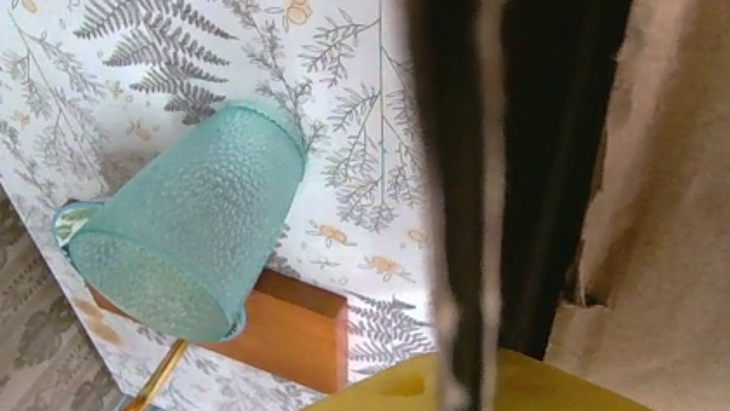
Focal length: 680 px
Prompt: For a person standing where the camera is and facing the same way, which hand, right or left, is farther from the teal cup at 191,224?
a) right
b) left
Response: a) right

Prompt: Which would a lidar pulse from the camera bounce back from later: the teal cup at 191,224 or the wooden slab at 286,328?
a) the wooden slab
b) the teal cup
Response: a) the wooden slab

